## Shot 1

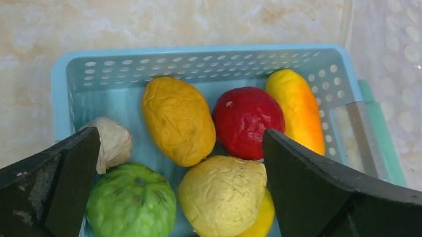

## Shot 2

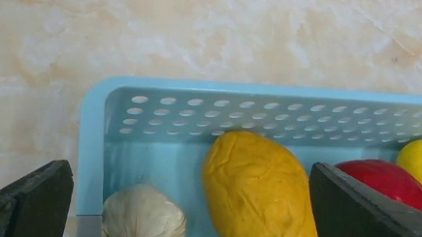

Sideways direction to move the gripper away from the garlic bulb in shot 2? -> right
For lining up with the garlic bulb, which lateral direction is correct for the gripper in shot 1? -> left
